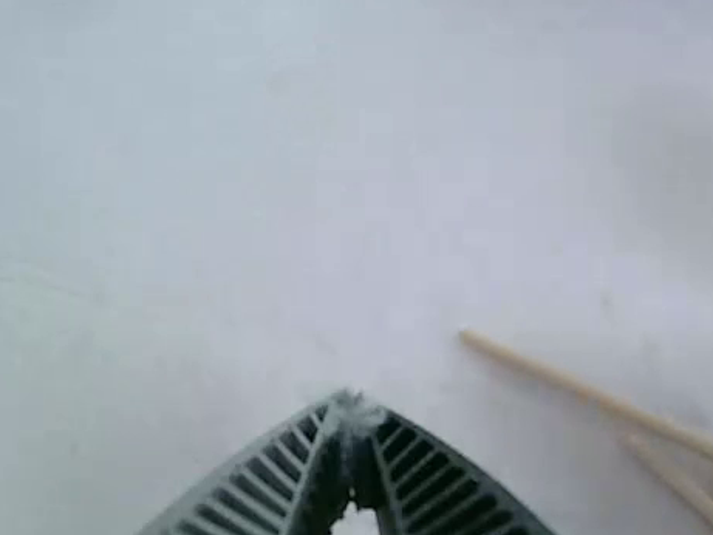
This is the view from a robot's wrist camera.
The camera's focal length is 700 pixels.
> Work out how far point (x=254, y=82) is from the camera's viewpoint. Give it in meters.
It's 0.324 meters away.
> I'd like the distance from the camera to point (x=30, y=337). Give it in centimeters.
Somewhere near 25.2 centimeters.
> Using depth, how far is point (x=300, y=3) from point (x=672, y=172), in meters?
Best guess: 0.199 meters.
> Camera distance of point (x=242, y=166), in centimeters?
Roughly 29.3 centimeters from the viewpoint.
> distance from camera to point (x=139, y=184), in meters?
I'd say 0.292 meters.
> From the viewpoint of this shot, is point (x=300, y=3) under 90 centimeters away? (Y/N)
Y
